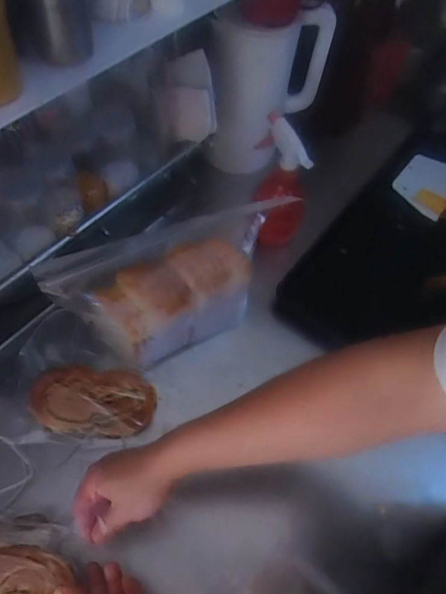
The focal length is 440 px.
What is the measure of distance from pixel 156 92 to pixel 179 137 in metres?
0.077

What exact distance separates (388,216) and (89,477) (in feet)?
2.257

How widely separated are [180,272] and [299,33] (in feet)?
1.516

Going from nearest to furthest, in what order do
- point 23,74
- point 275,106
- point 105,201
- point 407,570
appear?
1. point 23,74
2. point 407,570
3. point 105,201
4. point 275,106

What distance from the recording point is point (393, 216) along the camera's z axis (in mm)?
851

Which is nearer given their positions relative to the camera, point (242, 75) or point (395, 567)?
point (395, 567)

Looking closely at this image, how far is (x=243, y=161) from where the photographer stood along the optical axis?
1033 mm

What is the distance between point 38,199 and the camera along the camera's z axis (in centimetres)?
53.2

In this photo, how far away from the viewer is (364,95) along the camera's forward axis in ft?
4.015

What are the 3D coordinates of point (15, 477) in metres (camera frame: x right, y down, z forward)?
(-0.267, 0.232, 0.528)

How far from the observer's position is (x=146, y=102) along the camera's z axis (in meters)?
0.659

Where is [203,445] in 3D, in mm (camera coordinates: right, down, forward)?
(-20, 146, 417)

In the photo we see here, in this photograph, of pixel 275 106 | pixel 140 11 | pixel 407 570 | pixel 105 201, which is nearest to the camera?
pixel 140 11

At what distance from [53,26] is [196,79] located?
308 mm

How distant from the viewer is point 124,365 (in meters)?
0.620

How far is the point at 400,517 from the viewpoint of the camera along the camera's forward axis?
0.553 meters

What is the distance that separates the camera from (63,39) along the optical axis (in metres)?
0.388

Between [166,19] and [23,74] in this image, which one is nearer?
[23,74]

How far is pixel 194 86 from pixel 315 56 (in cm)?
31.8

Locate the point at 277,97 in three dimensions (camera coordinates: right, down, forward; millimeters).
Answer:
(102, -382, 928)

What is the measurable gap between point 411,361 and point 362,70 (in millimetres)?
953

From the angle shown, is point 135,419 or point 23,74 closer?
point 23,74

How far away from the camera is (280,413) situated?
1.338ft
